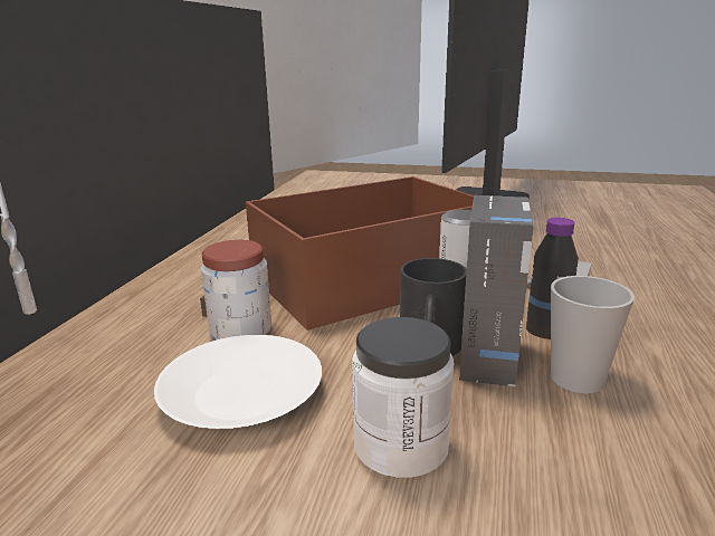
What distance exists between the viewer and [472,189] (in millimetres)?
1282

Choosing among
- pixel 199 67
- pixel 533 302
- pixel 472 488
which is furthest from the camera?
pixel 199 67

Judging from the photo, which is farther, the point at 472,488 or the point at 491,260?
the point at 491,260

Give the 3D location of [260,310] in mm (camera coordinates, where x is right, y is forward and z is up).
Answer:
(-115, 640, -51)

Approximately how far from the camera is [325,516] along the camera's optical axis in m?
0.407

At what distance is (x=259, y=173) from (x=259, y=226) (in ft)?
2.603

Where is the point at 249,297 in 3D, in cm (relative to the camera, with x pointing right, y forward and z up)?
(-12.4, 62.2, -3.4)

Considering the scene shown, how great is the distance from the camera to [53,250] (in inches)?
32.12

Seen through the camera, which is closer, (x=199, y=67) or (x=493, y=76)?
(x=493, y=76)

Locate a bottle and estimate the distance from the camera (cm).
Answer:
(547, 269), 61.7 cm

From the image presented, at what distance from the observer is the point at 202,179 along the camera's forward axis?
1217 millimetres

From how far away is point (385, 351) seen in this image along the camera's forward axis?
1.358 feet

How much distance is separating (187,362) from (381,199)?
452 mm

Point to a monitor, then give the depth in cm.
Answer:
(483, 86), 103.6 cm

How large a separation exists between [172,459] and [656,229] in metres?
0.941

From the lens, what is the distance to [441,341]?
427 mm

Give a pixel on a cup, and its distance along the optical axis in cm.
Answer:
(585, 329), 51.1 cm

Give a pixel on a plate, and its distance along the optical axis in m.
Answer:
(238, 381), 0.567 m

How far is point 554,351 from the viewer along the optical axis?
0.551 meters

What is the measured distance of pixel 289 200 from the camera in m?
0.821

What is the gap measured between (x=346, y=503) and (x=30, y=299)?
28.9 centimetres
